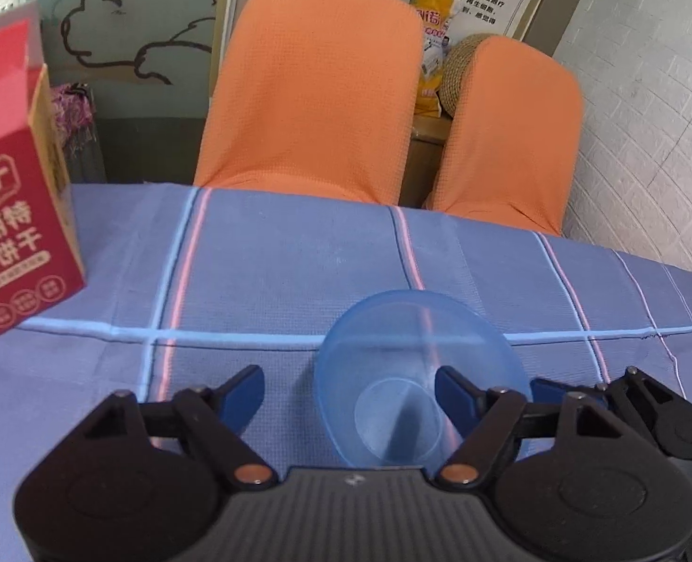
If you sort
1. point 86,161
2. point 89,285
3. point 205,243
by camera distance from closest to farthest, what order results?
point 89,285
point 205,243
point 86,161

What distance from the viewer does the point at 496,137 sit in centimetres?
65.7

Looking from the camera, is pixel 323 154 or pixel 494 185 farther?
pixel 494 185

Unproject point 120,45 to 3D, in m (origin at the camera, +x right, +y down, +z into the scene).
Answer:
(-0.762, -0.785, 0.789)

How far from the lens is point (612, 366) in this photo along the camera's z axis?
22.3 centimetres

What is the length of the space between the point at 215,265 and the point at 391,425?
0.134 meters

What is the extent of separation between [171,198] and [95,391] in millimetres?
146

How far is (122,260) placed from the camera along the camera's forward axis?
0.186 m

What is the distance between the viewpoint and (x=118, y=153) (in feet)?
3.561

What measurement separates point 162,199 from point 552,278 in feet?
1.055

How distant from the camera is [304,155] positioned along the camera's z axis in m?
0.625

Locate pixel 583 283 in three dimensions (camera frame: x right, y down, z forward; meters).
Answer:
(0.225, 0.002, 0.280)

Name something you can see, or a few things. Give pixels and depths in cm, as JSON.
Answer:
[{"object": "bowl", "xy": [408, 350], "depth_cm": 17.3}, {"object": "chairs", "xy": [314, 86], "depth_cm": 54.9}]

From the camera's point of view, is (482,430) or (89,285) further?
(89,285)

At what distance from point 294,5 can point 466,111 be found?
388 millimetres

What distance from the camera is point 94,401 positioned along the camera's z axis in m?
0.132

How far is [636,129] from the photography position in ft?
2.005

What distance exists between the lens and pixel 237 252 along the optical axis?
211 millimetres
